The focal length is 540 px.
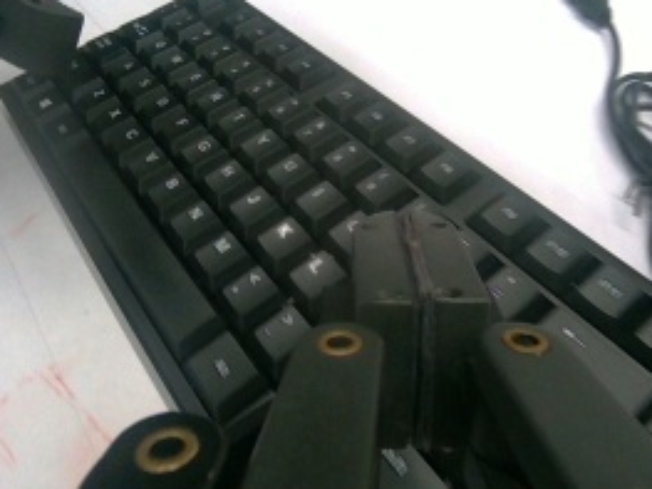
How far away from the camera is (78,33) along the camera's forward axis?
15.1cm

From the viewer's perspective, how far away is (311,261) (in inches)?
6.68

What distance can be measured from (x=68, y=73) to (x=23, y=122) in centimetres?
3.2

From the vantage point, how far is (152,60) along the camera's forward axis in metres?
0.251

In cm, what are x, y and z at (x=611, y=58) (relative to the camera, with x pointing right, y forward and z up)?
(13.7, 24.7, 8.9)

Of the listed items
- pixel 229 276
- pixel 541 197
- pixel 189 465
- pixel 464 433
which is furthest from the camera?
pixel 541 197

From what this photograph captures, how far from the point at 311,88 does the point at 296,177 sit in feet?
0.186

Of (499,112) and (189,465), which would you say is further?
(499,112)

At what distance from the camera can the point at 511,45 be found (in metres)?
0.260

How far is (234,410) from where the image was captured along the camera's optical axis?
14.7cm

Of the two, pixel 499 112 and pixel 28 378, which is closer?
pixel 28 378

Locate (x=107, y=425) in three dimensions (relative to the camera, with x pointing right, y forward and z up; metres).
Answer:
(-0.066, 0.169, -0.055)

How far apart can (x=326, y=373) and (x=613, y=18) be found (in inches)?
11.09

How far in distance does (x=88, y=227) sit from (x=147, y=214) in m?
0.023

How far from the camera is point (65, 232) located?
0.220m

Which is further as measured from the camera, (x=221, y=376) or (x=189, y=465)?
(x=221, y=376)

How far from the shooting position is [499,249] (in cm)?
16.7

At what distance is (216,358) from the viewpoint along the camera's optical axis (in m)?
0.156

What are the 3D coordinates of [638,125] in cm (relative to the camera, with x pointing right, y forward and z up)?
(12.5, 20.7, 4.8)

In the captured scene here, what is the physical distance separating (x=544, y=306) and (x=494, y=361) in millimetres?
92

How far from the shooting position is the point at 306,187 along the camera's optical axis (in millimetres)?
193

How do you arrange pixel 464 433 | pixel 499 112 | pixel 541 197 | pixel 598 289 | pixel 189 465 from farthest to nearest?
pixel 499 112 → pixel 541 197 → pixel 598 289 → pixel 464 433 → pixel 189 465

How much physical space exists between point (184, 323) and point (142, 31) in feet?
0.567
